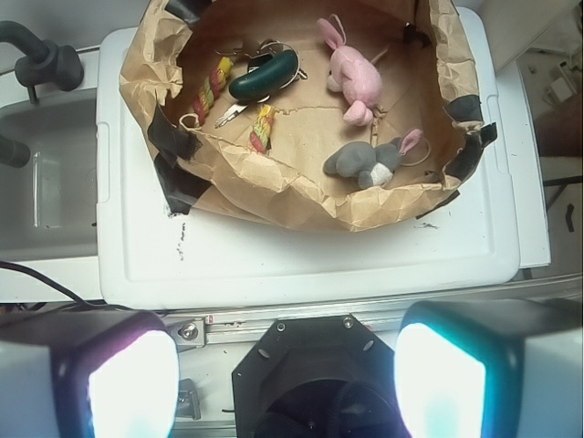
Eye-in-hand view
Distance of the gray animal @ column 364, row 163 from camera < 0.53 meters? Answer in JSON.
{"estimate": true}

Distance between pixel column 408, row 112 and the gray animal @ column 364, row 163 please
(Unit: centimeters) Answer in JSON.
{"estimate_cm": 7}

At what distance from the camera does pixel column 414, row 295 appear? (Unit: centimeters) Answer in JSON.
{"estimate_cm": 27}

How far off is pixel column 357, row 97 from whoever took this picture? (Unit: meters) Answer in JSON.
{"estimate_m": 0.25}

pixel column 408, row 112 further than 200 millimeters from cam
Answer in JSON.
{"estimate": true}

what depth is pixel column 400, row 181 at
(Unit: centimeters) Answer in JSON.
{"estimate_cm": 25}

